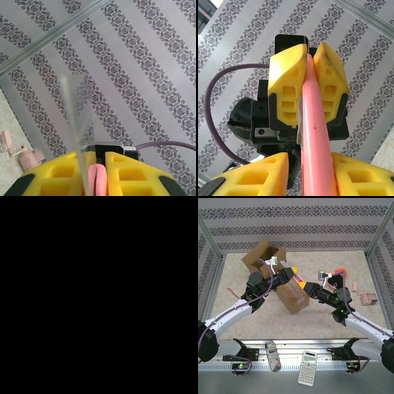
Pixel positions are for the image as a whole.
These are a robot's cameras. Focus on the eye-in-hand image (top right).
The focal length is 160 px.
Operator: Which is at less depth: the pink rod at (314, 138) or the spot at pixel (263, 89)?
Robot: The pink rod at (314, 138)
Operator: I want to know how far the spot at pixel (372, 19) is from the camera. (Unit: inches)
Robot: 28.2 in
Operator: depth from camera for the spot at pixel (231, 35)
(Unit: inches)
Robot: 30.0 in
Operator: Taking depth into account, what's the distance between the pink rod at (314, 138) and the spot at pixel (251, 34)? (Unit: inches)
Robot: 30.8 in
Operator: Could you check if the spot at pixel (211, 174) is closer to the camera than 10 in? Answer yes or no.
Robot: No
Operator: Say the depth of the spot at pixel (388, 82). (Unit: inches)
Robot: 28.6 in
